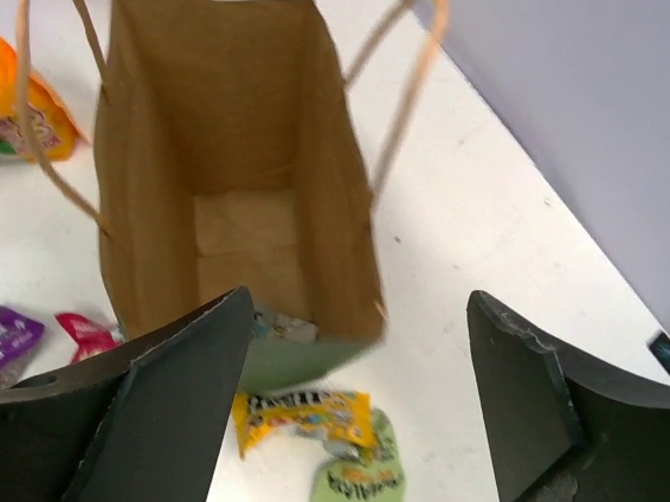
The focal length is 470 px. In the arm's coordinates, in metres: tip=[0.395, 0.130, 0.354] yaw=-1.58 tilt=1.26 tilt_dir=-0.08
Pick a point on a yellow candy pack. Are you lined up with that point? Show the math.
Yellow candy pack: at (322, 414)
Where the gripper would land, going straight down: (322, 349)
Gap right in the picture ≈ 0.024 m
Gap up in the picture ≈ -0.028 m
Picture right, in the arm's axes = (cos(yaw), sin(yaw)) = (cos(-1.58), sin(-1.58)) = (-0.009, -1.000)
Picture up, in the arm's axes = (-sin(yaw), cos(yaw)) = (1.000, -0.009)
Move = gap right * picture right + gap up * picture up = 0.024 * (-0.009, -1.000) + (-0.028) * (1.000, -0.009) = (-0.028, -0.024) m
Goal = tip + move = (0.395, 0.130) + (-0.028, -0.024) = (0.367, 0.106) m
Distance to move = sqrt((-0.028)^2 + (-0.024)^2) = 0.037 m
Lined up (within 0.02 m)? 0.037 >= 0.02, so no
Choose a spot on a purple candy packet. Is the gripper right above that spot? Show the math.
Purple candy packet: at (21, 332)
Where the gripper would land, going straight down: (322, 349)
Gap right in the picture ≈ -0.237 m
Gap up in the picture ≈ 0.035 m
Picture right, in the arm's axes = (cos(yaw), sin(yaw)) = (cos(-1.58), sin(-1.58)) = (-0.009, -1.000)
Picture up, in the arm's axes = (-sin(yaw), cos(yaw)) = (1.000, -0.009)
Move = gap right * picture right + gap up * picture up = -0.237 * (-0.009, -1.000) + 0.035 * (1.000, -0.009) = (0.037, 0.237) m
Goal = tip + move = (0.395, 0.130) + (0.037, 0.237) = (0.432, 0.367) m
Distance to move = sqrt(0.037^2 + 0.237^2) = 0.240 m
Lined up (within 0.02 m)? 0.240 >= 0.02, so no
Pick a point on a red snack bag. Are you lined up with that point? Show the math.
Red snack bag: at (92, 338)
Where the gripper would land, going straight down: (322, 349)
Gap right in the picture ≈ -0.183 m
Gap up in the picture ≈ 0.033 m
Picture right, in the arm's axes = (cos(yaw), sin(yaw)) = (cos(-1.58), sin(-1.58)) = (-0.009, -1.000)
Picture up, in the arm's axes = (-sin(yaw), cos(yaw)) = (1.000, -0.009)
Move = gap right * picture right + gap up * picture up = -0.183 * (-0.009, -1.000) + 0.033 * (1.000, -0.009) = (0.035, 0.183) m
Goal = tip + move = (0.395, 0.130) + (0.035, 0.183) = (0.430, 0.313) m
Distance to move = sqrt(0.035^2 + 0.183^2) = 0.186 m
Lined up (within 0.02 m)? 0.186 >= 0.02, so no
